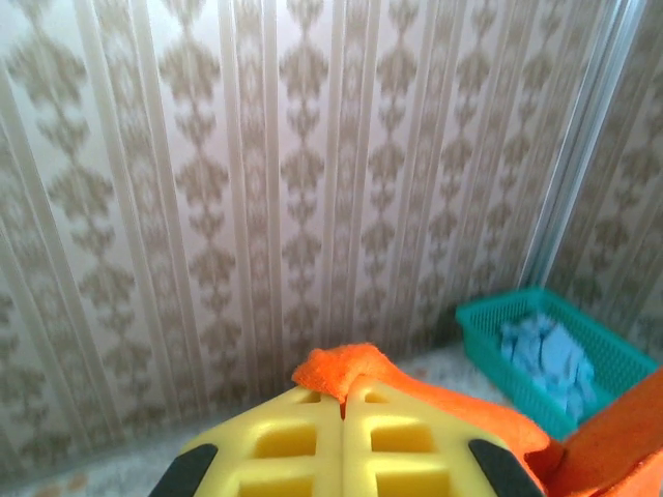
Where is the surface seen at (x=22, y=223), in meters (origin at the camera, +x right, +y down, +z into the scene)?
(-0.369, -0.031, 0.471)

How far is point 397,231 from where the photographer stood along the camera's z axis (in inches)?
28.38

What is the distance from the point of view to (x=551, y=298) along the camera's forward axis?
0.893 meters

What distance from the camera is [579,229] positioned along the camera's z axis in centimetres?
82.6

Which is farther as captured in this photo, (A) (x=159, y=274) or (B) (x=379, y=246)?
(B) (x=379, y=246)

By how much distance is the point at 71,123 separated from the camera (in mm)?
446

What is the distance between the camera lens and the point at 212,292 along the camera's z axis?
62.1 cm

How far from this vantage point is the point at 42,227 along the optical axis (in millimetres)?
482

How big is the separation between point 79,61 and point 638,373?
98.4 cm

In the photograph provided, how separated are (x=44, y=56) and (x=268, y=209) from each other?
308 mm

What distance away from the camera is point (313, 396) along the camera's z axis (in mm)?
81

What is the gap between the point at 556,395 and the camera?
2.463 ft

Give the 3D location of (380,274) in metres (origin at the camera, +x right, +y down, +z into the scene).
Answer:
(0.085, 0.048, 0.753)

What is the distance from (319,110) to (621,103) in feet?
1.836

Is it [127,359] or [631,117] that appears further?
[631,117]

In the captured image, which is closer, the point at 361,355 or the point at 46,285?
the point at 361,355

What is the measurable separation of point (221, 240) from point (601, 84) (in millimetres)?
730

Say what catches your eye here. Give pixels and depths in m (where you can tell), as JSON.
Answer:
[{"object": "teal mesh basket", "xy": [482, 324]}, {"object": "pale blue t-shirt", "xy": [546, 353], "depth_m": 0.799}]
